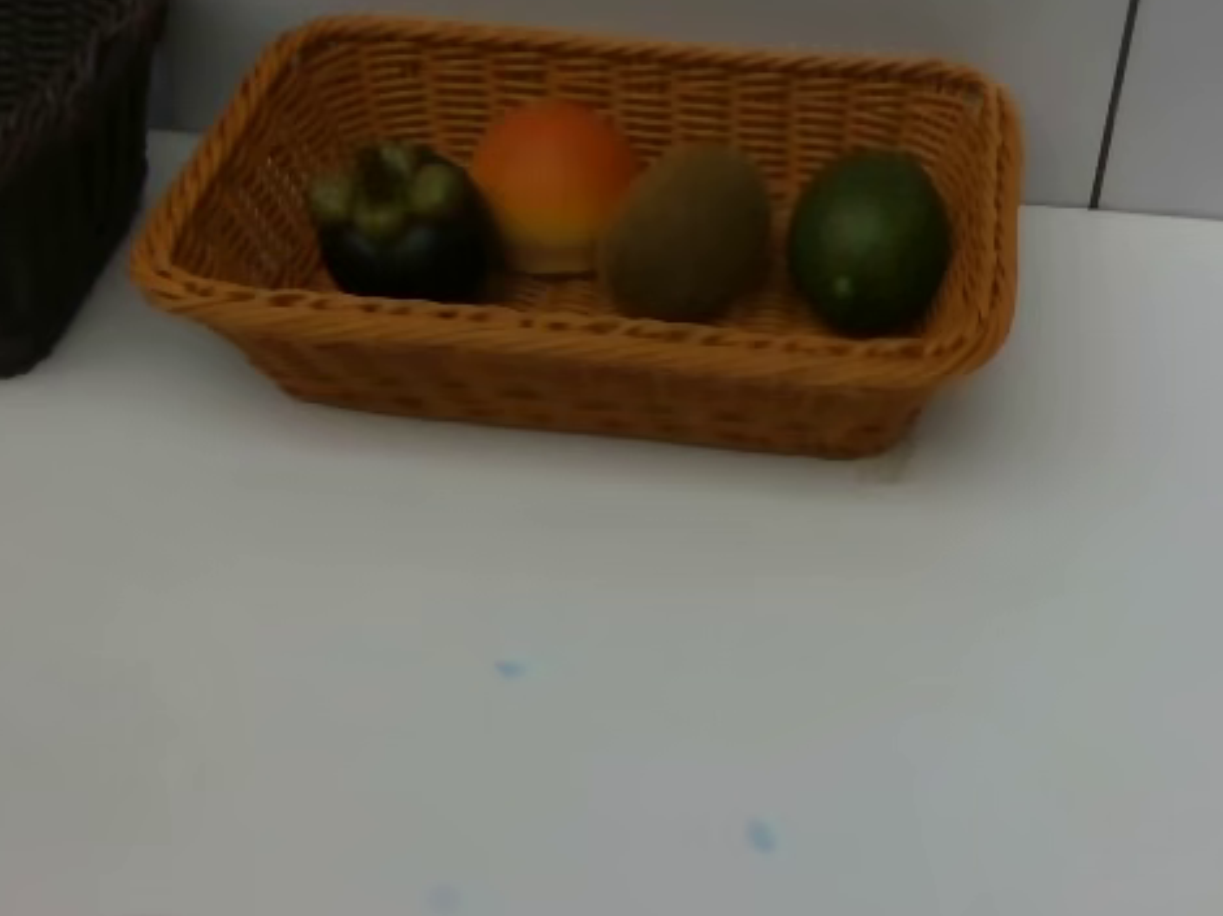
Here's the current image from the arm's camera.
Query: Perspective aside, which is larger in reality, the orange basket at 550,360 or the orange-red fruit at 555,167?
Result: the orange basket
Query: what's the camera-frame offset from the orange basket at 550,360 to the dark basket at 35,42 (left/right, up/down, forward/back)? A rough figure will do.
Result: left by 24 centimeters, then up by 16 centimeters, then forward by 16 centimeters
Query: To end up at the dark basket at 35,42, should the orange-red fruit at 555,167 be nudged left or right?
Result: left
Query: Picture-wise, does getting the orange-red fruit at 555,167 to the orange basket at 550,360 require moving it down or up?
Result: down
